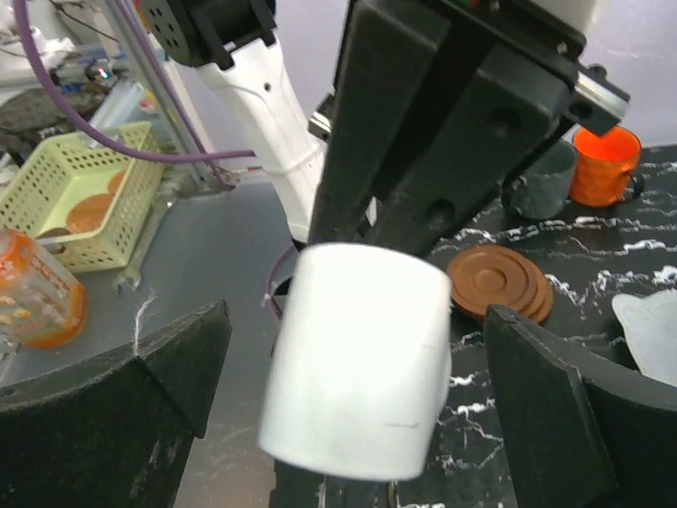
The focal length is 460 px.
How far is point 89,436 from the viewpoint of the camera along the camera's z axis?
0.258 ft

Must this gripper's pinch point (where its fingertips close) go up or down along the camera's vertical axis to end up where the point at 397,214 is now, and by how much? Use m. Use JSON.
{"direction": "up", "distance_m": 0.031}

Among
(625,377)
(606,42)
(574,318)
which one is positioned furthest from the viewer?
(606,42)

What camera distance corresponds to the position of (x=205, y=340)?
0.427 feet

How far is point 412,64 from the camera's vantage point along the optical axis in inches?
4.22

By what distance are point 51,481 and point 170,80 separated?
0.712 m

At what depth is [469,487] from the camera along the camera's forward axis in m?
0.433

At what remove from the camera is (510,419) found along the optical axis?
0.115 meters

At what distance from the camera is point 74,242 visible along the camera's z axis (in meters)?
0.686

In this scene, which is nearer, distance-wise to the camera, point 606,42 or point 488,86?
point 488,86

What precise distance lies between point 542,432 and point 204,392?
0.087 m

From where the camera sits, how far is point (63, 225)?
84.3 centimetres

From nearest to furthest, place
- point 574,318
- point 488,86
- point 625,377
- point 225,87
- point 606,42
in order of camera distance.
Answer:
point 625,377, point 488,86, point 225,87, point 574,318, point 606,42

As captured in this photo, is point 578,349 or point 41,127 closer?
point 578,349

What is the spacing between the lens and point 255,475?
0.482 m

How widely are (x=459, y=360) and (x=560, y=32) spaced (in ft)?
1.510

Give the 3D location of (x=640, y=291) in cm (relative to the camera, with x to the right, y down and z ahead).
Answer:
(37.3, 4.6, 53.3)

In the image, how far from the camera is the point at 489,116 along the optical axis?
107 mm

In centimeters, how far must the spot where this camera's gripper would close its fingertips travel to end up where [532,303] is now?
43.6

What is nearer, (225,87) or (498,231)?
(225,87)

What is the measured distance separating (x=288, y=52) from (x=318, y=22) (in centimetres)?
6.4

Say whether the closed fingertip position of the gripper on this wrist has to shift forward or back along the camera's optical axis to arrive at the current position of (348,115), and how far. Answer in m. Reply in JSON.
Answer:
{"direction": "back", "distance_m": 0.026}

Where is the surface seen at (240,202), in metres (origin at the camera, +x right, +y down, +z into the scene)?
(-0.163, -0.086, 0.793)

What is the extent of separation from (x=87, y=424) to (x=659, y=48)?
826 millimetres

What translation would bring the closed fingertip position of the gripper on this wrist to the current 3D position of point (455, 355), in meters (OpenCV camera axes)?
(0.132, 0.099, 0.377)

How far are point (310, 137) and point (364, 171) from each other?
0.326m

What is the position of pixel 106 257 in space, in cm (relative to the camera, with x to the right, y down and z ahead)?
(-34.6, 0.6, 71.6)
